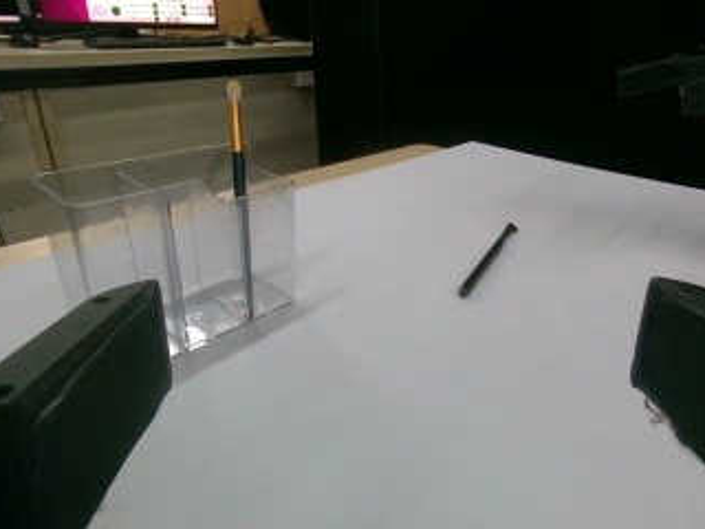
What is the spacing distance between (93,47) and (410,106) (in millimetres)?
1028

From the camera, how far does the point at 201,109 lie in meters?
1.653

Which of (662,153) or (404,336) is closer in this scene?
(404,336)

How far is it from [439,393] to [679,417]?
182mm

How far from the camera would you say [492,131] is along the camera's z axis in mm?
1500

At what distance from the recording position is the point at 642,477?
8.36 inches

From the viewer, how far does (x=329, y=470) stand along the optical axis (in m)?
0.210

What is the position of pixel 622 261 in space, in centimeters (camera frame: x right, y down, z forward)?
(23.1, -0.3, 40.7)

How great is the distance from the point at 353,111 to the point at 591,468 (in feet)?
5.040

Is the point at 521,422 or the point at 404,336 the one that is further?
the point at 404,336

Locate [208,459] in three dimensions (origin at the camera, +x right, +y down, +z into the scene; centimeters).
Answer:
(-6.4, 8.7, 21.3)

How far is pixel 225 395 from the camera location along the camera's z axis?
0.249 metres

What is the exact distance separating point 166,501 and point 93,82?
41.34 inches

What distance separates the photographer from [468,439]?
228 mm

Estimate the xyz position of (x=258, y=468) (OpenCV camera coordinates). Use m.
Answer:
(-0.041, 0.090, 0.210)

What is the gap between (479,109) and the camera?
1.511 m

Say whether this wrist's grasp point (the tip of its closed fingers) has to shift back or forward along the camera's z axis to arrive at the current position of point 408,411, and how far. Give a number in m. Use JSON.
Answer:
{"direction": "forward", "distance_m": 0.131}

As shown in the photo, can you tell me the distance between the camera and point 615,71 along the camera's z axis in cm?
119.1

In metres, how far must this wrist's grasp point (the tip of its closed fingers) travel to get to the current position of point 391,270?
0.267

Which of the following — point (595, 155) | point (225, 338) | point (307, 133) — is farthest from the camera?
point (307, 133)

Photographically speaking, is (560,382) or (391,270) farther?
(391,270)

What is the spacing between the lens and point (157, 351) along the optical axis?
0.275 feet

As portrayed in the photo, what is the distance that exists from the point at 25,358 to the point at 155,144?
1673 mm

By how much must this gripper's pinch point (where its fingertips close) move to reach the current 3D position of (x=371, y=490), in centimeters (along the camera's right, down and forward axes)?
(-0.2, 8.8, 8.9)

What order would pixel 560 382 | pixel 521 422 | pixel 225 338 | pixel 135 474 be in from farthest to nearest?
pixel 225 338 → pixel 560 382 → pixel 521 422 → pixel 135 474

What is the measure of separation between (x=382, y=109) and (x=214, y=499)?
5.395 ft

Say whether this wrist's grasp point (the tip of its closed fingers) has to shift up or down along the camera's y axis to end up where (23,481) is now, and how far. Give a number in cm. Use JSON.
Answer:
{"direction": "down", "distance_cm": 1.7}
